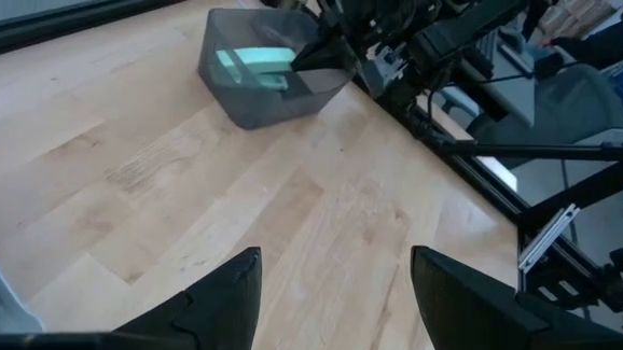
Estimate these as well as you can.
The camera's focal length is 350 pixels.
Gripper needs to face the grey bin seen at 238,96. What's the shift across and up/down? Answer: Left by 0.089 metres / up by 0.027 metres.
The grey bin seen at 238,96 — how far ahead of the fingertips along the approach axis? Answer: About 0.339 metres.
